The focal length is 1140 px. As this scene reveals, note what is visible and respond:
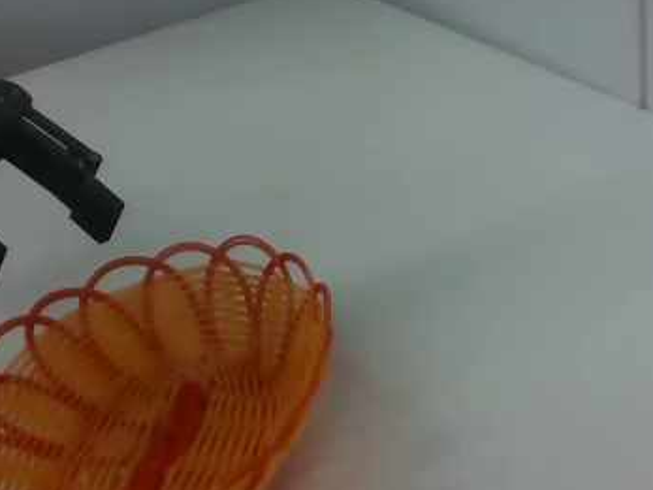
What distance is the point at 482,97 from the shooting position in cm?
69.5

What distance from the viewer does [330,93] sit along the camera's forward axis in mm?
741

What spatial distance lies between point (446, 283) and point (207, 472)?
0.15 metres

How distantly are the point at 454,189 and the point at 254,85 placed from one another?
8.76 inches

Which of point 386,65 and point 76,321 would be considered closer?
point 76,321

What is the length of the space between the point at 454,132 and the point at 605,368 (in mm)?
241

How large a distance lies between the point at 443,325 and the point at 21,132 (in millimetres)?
193

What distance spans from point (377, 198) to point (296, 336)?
159 mm

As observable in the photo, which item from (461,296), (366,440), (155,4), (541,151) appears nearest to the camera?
(366,440)

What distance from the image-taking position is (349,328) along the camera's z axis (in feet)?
1.65

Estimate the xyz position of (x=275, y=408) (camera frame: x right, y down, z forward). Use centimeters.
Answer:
(-2.0, 6.4, 44.6)

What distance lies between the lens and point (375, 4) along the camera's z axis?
34.76 inches

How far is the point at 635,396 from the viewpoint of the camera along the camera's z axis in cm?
43.2

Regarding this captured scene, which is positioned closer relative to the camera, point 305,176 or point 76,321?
point 76,321

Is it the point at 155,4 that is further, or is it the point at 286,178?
the point at 155,4

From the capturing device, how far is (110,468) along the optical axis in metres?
0.44

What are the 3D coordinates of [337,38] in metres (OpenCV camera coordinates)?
(0.008, -0.150, 0.828)

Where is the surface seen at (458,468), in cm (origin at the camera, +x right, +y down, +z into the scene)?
(4.8, 8.1, 41.4)

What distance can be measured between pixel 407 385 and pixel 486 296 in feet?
0.23

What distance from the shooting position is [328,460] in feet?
1.41

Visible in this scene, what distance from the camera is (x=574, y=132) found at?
2.078ft

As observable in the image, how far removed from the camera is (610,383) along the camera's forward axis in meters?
0.44

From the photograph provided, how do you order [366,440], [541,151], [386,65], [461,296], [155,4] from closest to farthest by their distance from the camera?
[366,440] → [461,296] → [541,151] → [386,65] → [155,4]
